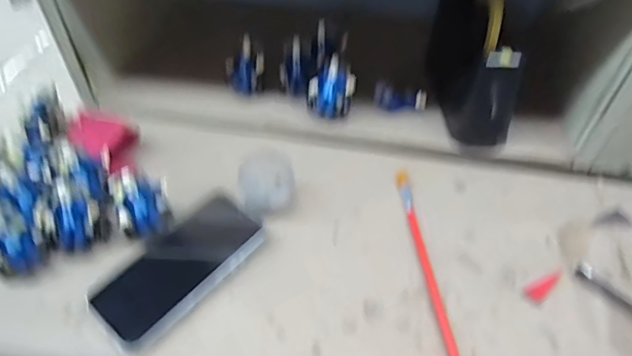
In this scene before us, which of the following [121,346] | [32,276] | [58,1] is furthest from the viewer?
[58,1]

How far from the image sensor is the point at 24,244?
0.397 meters

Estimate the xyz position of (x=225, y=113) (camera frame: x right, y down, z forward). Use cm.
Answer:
(-11.3, -8.0, 55.4)

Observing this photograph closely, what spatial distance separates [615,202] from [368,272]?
0.274m

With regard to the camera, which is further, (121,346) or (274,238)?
(274,238)

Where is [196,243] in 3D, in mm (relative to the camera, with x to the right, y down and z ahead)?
(-112, 61, 417)

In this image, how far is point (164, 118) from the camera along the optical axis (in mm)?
549

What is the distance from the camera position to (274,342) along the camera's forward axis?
14.58 inches

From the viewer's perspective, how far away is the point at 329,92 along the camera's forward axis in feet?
1.659

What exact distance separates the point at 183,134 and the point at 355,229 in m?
0.244

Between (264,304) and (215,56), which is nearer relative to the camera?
(264,304)

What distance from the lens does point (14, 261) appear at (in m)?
0.395

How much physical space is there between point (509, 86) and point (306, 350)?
0.317m

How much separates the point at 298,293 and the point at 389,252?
0.316 ft

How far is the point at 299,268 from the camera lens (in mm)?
415

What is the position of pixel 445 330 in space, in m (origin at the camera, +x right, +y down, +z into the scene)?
(0.108, 0.127, 0.372)

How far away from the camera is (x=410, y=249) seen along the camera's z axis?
0.427 m

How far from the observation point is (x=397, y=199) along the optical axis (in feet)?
1.526

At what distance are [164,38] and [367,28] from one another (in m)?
0.355

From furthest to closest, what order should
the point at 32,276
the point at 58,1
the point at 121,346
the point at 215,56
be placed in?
the point at 215,56 → the point at 58,1 → the point at 32,276 → the point at 121,346

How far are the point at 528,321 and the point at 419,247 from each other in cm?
11.1

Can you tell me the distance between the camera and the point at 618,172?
0.480 meters

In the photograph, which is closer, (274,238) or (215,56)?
(274,238)
